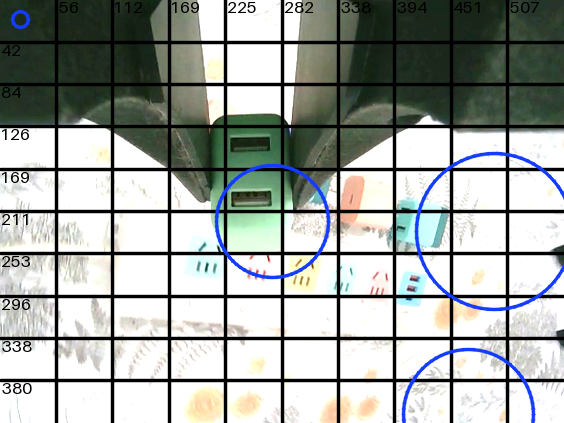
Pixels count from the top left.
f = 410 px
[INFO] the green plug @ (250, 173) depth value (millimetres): 125
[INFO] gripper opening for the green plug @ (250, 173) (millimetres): 24
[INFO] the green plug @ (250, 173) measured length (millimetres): 47
